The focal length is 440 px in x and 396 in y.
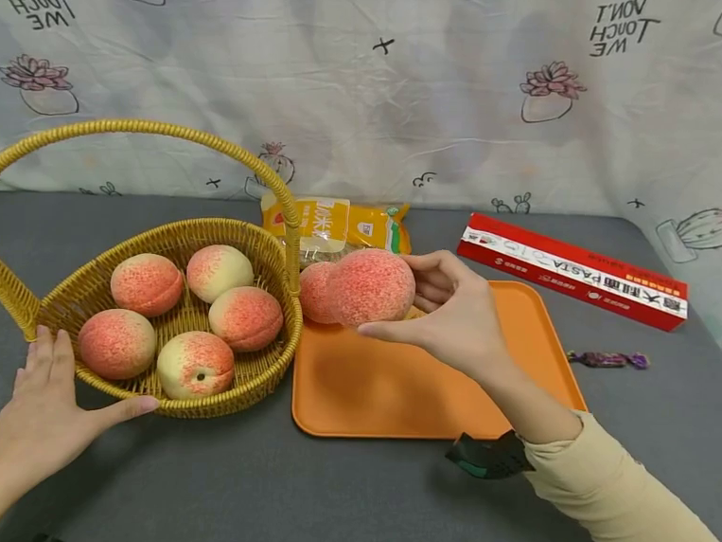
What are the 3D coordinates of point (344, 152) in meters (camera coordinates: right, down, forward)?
(-0.024, -0.183, 0.613)

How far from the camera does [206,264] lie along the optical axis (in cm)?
46.5

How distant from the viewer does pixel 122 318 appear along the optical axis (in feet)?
1.34

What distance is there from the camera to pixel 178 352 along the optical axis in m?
0.39

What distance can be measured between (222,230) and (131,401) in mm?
249

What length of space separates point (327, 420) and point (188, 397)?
0.14 m

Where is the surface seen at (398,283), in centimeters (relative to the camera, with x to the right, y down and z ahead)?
(2.8, 1.1, 34.1)

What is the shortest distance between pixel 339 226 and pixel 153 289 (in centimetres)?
25.3

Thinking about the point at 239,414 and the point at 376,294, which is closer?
the point at 376,294

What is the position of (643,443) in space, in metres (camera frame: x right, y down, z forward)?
(0.289, 0.197, 0.483)

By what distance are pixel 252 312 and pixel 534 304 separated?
0.36 metres

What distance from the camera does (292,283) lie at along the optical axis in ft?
1.41

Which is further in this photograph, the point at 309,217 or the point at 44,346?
the point at 309,217

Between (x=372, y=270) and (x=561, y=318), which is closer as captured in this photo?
(x=372, y=270)

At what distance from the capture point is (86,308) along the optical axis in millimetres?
457

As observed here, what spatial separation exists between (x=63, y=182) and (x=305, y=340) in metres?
0.47

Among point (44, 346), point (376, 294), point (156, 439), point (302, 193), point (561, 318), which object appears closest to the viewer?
point (376, 294)

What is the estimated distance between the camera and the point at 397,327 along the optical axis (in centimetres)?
32.9

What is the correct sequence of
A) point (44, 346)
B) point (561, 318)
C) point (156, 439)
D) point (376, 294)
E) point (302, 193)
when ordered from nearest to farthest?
point (376, 294), point (44, 346), point (156, 439), point (561, 318), point (302, 193)

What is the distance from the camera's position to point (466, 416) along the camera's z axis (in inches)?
18.35

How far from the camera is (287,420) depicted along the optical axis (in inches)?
17.38

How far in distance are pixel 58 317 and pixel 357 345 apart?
320 millimetres

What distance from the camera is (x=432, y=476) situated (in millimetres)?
426
